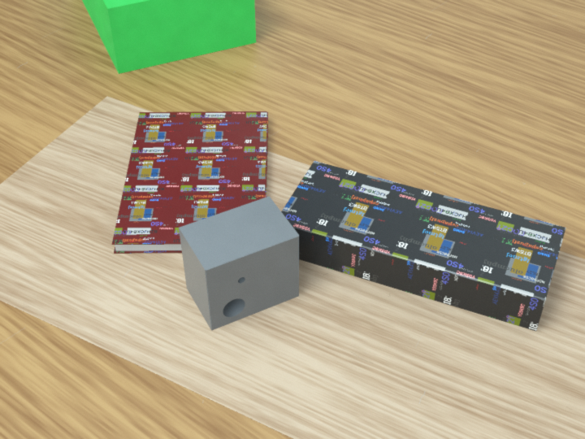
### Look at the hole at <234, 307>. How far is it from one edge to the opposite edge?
About 1.7 cm

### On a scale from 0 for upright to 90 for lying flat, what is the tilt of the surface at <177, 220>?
About 90°

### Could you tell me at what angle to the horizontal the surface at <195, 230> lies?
About 0°

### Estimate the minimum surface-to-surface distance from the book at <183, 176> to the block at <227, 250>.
About 0.7 cm

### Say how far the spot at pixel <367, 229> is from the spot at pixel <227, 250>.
About 11.5 cm

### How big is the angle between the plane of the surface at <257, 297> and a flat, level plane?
About 90°

